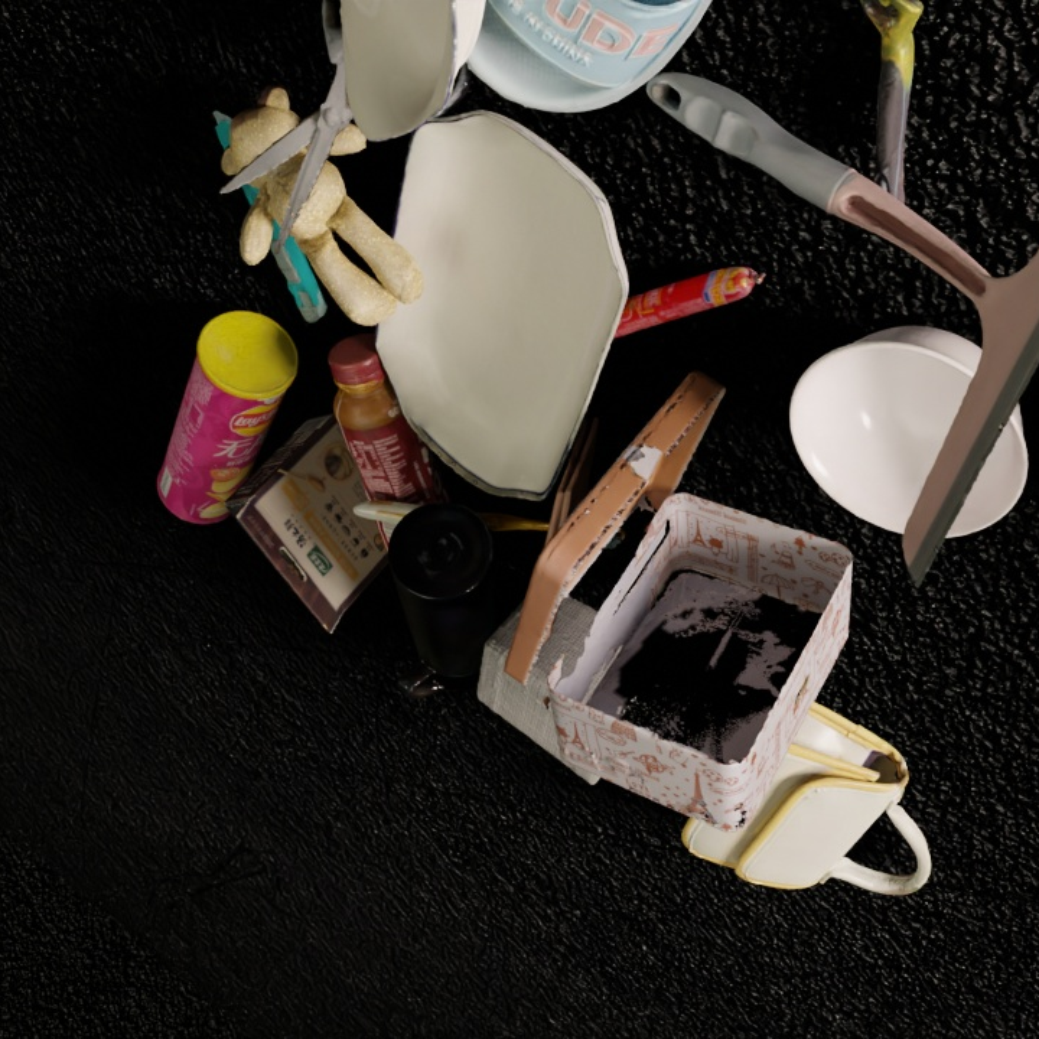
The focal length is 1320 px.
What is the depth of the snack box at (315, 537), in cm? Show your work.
Edge pixels: (273, 453), (372, 578)
Actual span across the view ≈ 11.8 cm
Span in pixels = √((372 - 273)² + (578 - 453)²) = 159 px
Depth = focal length × actual span / span in pixels = 1320 × 11.8 / 159 = 98.0 cm
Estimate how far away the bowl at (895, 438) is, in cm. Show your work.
Edge pixels: (790, 435), (1024, 435)
Actual span across the view ≈ 11.6 cm
Span in pixels = 1024 - 790 = 234 px
Depth = focal length × actual span / span in pixels = 1320 × 11.6 / 234 = 65.4 cm
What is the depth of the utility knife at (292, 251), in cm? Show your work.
Edge pixels: (216, 112), (320, 320)
Actual span across the view ≈ 15.3 cm
Span in pixels = √((320 - 216)² + (320 - 112)²) = 233 px
Depth = focal length × actual span / span in pixels = 1320 × 15.3 / 233 = 86.7 cm
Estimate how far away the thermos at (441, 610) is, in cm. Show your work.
Edge pixels: (432, 503), (460, 680)
Actual span across the view ≈ 13.0 cm
Span in pixels = √((460 - 432)² + (680 - 503)²) = 179 px
Depth = focal length × actual span / span in pixels = 1320 × 13.0 / 179 = 95.9 cm
